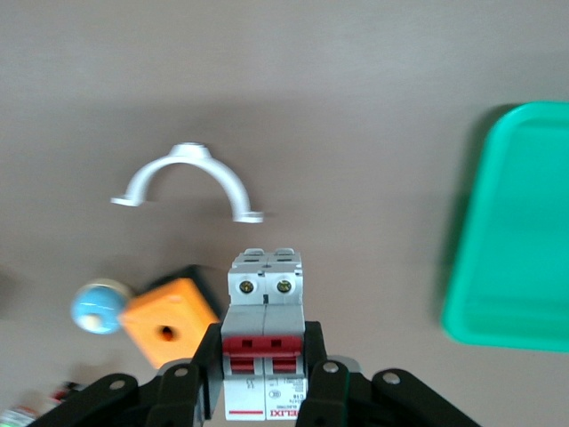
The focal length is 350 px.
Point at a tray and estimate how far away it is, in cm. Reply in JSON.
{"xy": [511, 230], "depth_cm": 36.7}
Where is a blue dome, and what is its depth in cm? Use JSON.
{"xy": [97, 305], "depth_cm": 38.7}
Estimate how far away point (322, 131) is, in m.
0.341
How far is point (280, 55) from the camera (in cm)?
32.0
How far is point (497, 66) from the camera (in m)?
0.314
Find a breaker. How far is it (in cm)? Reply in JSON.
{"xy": [265, 342], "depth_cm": 14.1}
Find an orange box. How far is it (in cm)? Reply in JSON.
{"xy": [168, 322], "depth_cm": 35.2}
